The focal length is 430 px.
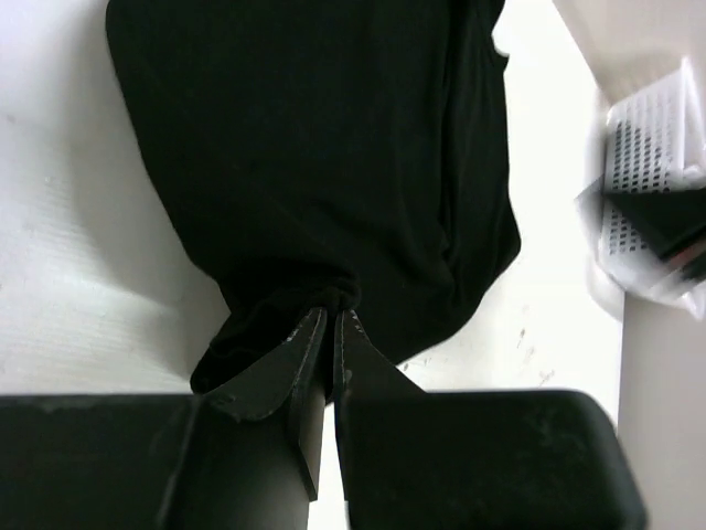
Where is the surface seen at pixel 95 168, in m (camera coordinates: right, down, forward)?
(-0.109, -0.045, 0.187)

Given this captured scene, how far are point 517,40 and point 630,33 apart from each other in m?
0.263

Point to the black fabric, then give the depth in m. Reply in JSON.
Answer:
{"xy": [320, 166], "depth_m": 0.268}

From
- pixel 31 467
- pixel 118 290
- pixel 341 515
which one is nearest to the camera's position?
pixel 31 467

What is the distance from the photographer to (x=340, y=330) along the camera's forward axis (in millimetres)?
117

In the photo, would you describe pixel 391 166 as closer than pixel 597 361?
Yes

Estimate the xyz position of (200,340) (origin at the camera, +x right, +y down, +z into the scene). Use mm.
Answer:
(-73, 35, 218)

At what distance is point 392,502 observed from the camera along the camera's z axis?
0.029 meters

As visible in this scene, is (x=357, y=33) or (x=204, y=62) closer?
(x=204, y=62)

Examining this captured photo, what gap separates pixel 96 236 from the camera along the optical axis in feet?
0.613

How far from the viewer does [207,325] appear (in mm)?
221

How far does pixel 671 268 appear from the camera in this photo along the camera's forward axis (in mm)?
323

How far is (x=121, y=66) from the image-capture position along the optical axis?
0.630 ft

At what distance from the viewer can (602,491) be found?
3.0cm

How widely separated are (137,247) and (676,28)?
747mm

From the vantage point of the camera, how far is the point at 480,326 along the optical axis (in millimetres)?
405

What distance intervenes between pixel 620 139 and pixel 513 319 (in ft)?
1.367

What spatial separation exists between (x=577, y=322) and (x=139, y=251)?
1.850 feet
